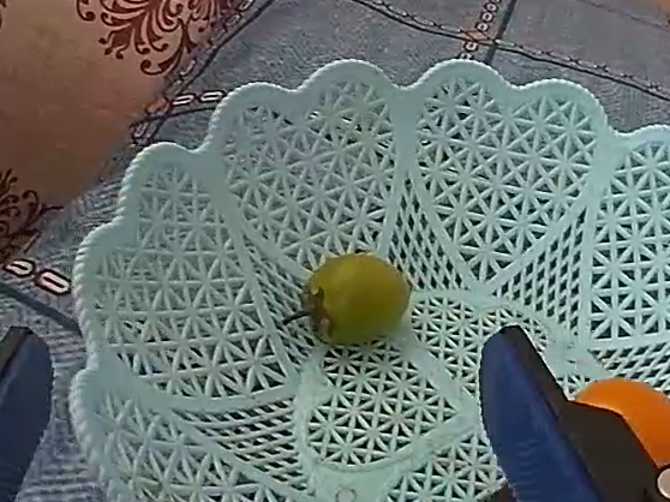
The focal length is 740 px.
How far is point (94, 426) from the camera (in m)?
0.135
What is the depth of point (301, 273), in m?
0.232
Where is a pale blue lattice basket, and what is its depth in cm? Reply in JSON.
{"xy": [298, 488], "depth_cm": 17.9}
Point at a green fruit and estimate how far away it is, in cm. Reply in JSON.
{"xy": [358, 293], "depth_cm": 21.2}
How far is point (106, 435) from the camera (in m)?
0.139
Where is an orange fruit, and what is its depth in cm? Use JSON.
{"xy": [664, 428], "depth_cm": 15.9}
